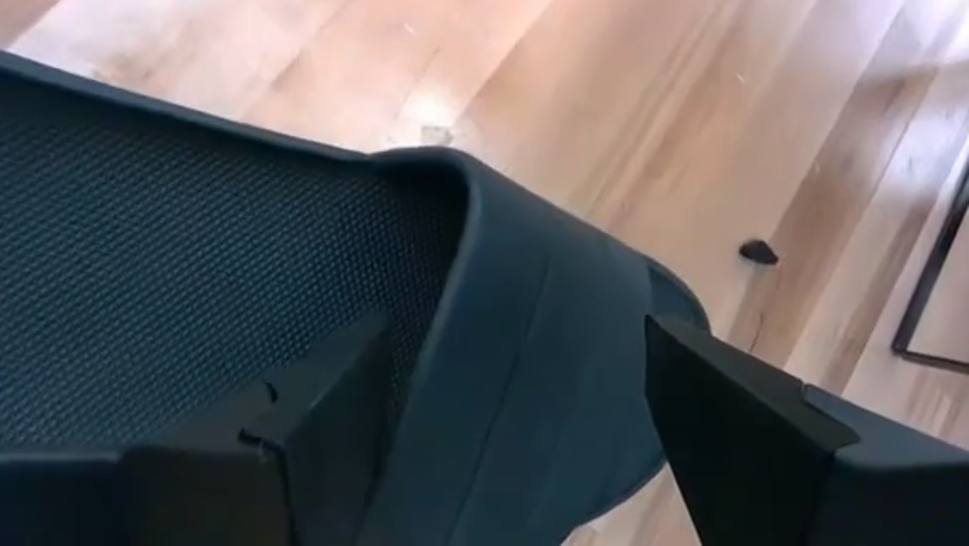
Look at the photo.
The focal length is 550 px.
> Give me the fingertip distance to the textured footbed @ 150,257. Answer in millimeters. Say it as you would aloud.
ninety-two millimetres
